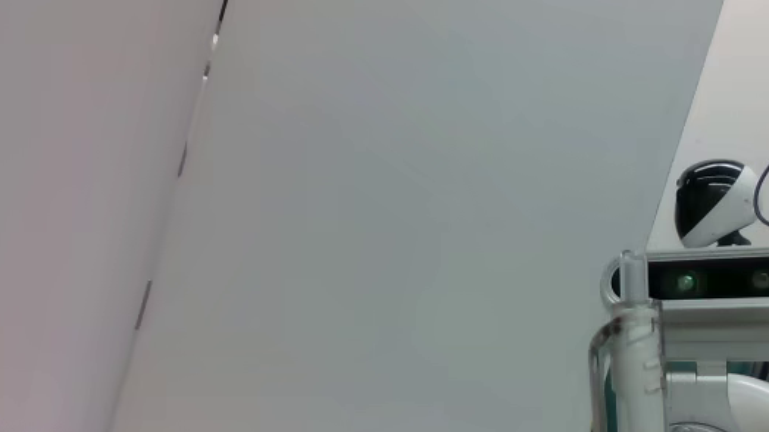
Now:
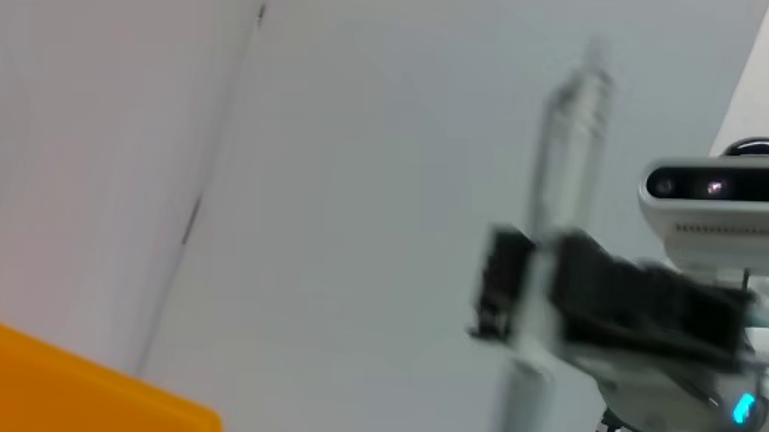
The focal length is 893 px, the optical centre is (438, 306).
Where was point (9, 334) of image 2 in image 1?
out of view
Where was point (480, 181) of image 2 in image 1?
[435, 243]
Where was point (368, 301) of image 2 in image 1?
[331, 374]
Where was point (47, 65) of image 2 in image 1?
out of view
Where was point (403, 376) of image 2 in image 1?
out of view
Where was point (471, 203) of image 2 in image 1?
[428, 266]
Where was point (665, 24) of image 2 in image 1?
[606, 75]
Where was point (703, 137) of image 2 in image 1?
[654, 184]
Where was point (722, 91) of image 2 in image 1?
[669, 138]
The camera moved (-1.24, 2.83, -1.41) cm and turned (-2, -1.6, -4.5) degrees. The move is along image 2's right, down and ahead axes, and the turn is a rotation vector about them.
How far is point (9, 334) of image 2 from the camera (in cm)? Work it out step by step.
In image 1: out of view, so can't triangulate
Depth by eye: about 48.9 cm
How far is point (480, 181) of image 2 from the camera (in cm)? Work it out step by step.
In image 1: (435, 243)
Lens distortion: small
With the camera's turn undone = (435, 243) rotated by (2, 1.6, 4.5) degrees = (466, 213)
Parallax in y = 213 - 181 = 32 px
Pixels from centre = 213 - 306 = -93 px
Depth = (focal length * move down - pixels from centre * move ahead) / parallax = (893 * 2.83 - (-93) * (-1.41)) / 32 = (2527.19 - 131.13) / 32 = 2396.06 / 32 = 74.9 cm
